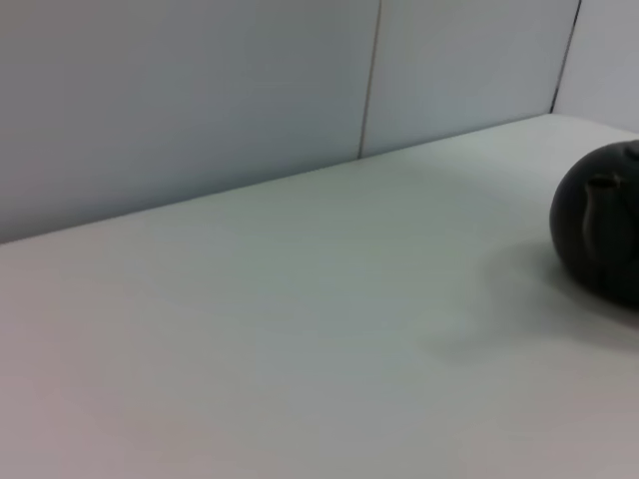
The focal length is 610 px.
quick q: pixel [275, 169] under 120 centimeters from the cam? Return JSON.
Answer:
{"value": true}
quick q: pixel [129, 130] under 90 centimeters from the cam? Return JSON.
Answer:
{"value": true}
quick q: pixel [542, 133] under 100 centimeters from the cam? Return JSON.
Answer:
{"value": true}
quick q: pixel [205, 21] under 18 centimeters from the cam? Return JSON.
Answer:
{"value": false}
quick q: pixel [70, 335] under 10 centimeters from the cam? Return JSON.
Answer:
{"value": false}
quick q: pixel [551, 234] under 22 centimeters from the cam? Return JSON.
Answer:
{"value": false}
